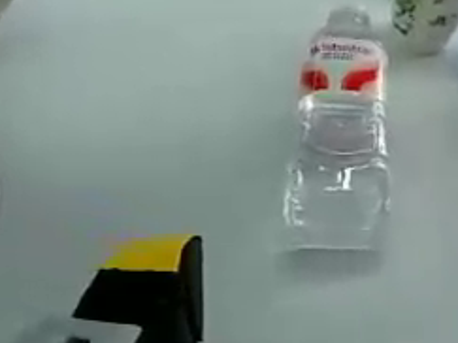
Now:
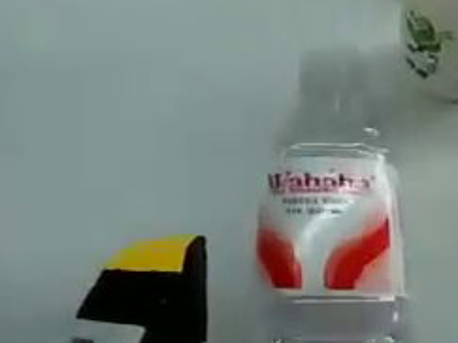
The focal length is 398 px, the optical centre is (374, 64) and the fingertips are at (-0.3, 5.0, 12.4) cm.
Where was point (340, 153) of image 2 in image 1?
[354, 37]
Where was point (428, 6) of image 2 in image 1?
out of view
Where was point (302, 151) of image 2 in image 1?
[331, 34]
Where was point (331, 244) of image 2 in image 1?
[347, 71]
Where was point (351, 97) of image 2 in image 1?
[360, 25]
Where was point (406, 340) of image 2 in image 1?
[389, 179]
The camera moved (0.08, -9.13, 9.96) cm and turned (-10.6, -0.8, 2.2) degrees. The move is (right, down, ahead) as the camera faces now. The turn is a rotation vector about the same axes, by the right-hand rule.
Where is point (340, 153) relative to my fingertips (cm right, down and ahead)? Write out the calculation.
Match in image 1: (354, 37)
Lens distortion: small
With the camera's turn undone = (354, 37) rotated by (10.6, 0.8, -2.2) degrees = (357, -38)
Shift in y = -38 - 153 = -191 px
Pixels from centre = -38 - 64 = -102 px
Depth = (focal length * move down - pixels from centre * move ahead) / shift = (398 * (-9.13) - (-102) * 9.96) / (-191) = (-3633.74 - (-1015.92)) / (-191) = -2617.82 / (-191) = 13.7 cm
Right of the camera = (x - centre x) * depth / focal length = (340 - 374) * 13.7 / 398 = -1.2 cm
Down from the camera = (y - centre y) * depth / focal length = (153 - 64) * 13.7 / 398 = 3.1 cm
Offset = (right, down, depth) - fingertips = (-1.2, 3.1, 13.7) - (-0.3, 5.0, 12.4) = (-0.9, -1.9, 1.3) cm
Between the fingers? no
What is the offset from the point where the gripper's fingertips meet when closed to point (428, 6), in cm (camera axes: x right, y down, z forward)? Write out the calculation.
Match in image 1: out of view, so can't triangulate
Depth by eye ≈ 17.6 cm
Right of the camera = (x - centre x) * depth / focal length = (428 - 374) * 17.6 / 398 = 2.4 cm
Down from the camera = (y - centre y) * depth / focal length = (6 - 64) * 17.6 / 398 = -2.6 cm
Offset = (right, down, depth) - fingertips = (2.4, -2.6, 17.6) - (-0.3, 5.0, 12.4) = (2.7, -7.6, 5.2) cm
Between the fingers? no
